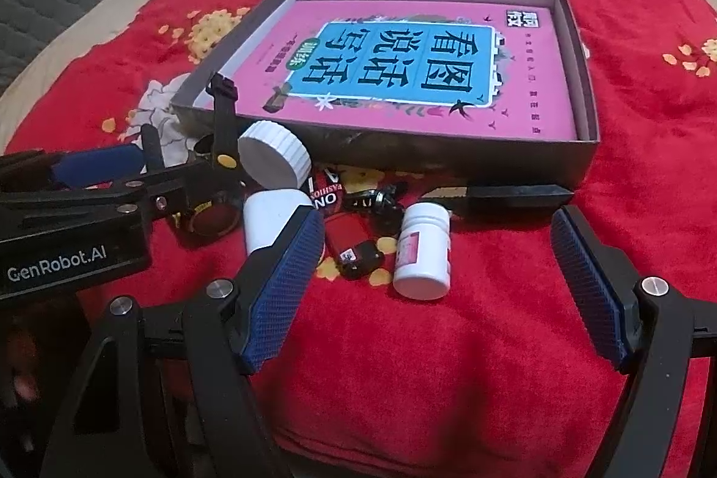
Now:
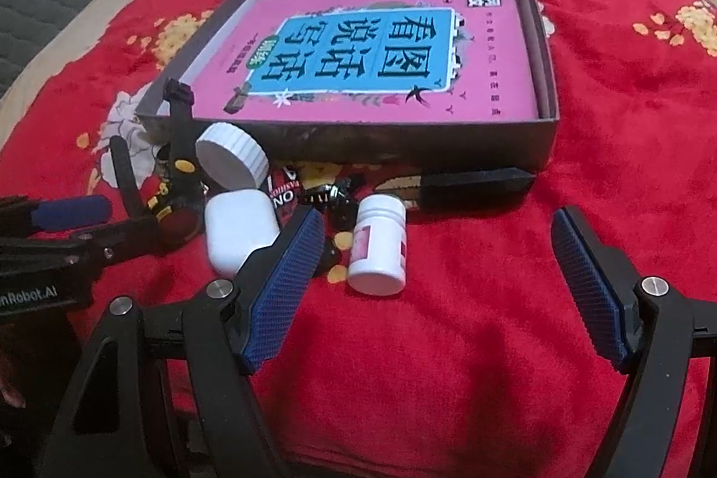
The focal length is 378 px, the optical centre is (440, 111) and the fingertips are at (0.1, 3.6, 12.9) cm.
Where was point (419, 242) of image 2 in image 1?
[462, 249]
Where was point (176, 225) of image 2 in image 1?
[214, 220]
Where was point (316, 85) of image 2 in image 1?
[359, 92]
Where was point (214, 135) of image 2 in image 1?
[259, 132]
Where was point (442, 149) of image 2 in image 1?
[485, 162]
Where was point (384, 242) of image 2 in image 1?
[432, 248]
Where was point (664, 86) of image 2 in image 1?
[690, 115]
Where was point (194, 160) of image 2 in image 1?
[235, 156]
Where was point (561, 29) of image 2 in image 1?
[595, 53]
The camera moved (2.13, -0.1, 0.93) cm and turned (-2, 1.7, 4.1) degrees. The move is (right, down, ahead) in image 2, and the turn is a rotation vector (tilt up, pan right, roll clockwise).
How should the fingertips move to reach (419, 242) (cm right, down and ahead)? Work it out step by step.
Match in image 1: (462, 249)
Lens distortion: small
With the camera's turn undone = (462, 249) rotated by (2, -1.7, -4.1) degrees = (460, 233)
Parallax in x = 460 - 419 = 41 px
Pixels from centre = 460 - 440 = 20 px
Depth = (focal length · move right - pixels from centre · move ahead) / parallax = (378 · 2.13 - 20 · 0.93) / 41 = (805.14 - 18.6) / 41 = 786.54 / 41 = 19.2 cm
Right of the camera ≈ -1.1 cm
Down from the camera ≈ 6.9 cm
From the fingertips = (right, down, depth) - fingertips = (-1.1, 6.9, 19.2) - (0.1, 3.6, 12.9) = (-1.2, 3.3, 6.3) cm
Between the fingers? no
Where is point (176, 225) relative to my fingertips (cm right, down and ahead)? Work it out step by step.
Match in image 1: (214, 220)
Lens distortion: too large to triangulate
Depth ≈ 17.4 cm
Right of the camera ≈ -15.4 cm
Down from the camera ≈ 6.7 cm
From the fingertips = (right, down, depth) - fingertips = (-15.4, 6.7, 17.4) - (0.1, 3.6, 12.9) = (-15.5, 3.1, 4.5) cm
Between the fingers? no
